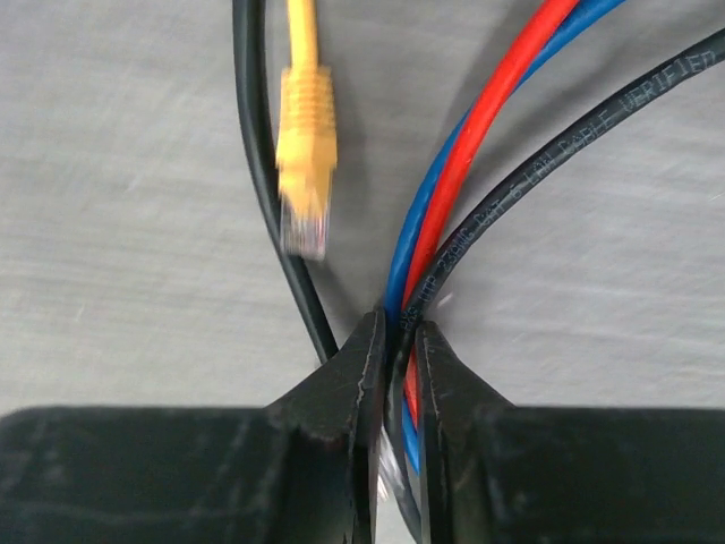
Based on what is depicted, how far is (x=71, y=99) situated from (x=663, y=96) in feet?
0.493

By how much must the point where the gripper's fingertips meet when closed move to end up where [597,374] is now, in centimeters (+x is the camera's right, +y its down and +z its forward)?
(6.4, 1.6, 0.2)

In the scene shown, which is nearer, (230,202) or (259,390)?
(230,202)

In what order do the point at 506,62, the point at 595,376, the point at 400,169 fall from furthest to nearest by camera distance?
the point at 595,376 → the point at 400,169 → the point at 506,62

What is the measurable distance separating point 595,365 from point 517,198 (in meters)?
0.068

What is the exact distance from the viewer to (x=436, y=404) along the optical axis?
0.267ft

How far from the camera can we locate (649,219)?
0.422 feet

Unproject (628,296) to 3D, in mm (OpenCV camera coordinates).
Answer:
(80, 7, 139)

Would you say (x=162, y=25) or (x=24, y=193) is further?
(x=24, y=193)

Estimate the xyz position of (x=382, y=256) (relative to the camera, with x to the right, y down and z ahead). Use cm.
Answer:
(0.6, -0.4, 14.2)

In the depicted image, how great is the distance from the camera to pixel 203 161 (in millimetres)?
136

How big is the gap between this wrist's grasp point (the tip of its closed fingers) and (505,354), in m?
0.035

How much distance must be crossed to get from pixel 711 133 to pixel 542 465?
5.02 inches

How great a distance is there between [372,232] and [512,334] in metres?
0.054

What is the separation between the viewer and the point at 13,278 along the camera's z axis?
0.514ft

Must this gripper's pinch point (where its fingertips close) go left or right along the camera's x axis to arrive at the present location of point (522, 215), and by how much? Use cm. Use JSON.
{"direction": "right", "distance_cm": 3.3}

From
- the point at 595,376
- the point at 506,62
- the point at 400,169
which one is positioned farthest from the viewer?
the point at 595,376

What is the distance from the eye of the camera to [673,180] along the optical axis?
124 millimetres

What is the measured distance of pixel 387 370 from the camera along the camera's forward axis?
0.136 meters

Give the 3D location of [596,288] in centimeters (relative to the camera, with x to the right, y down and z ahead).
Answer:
(6.9, 0.5, 13.9)

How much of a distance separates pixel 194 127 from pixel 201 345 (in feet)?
0.222

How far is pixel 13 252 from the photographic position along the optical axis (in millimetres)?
153

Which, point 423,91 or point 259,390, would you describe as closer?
point 423,91

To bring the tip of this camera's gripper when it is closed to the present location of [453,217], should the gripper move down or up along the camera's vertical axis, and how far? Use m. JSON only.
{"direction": "up", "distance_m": 0.033}

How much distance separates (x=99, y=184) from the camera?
0.141 m

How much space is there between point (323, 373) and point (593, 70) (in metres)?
0.096

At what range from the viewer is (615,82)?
11.6 centimetres
